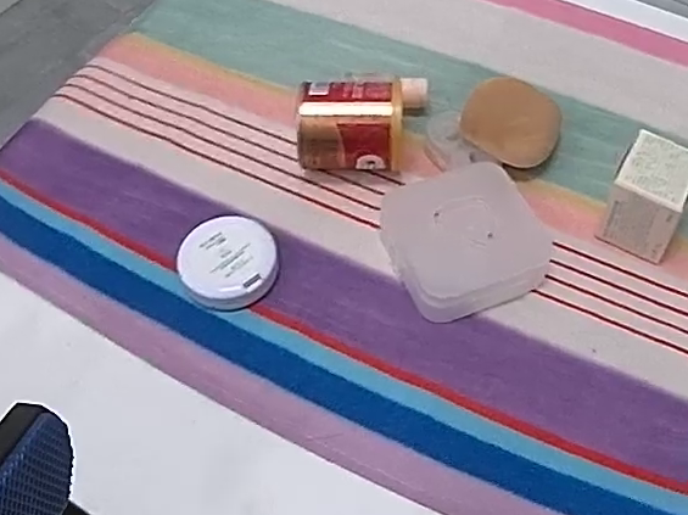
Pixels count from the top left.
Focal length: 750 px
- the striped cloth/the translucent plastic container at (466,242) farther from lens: the translucent plastic container
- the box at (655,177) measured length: 2.7 inches
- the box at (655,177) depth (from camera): 15.6 inches
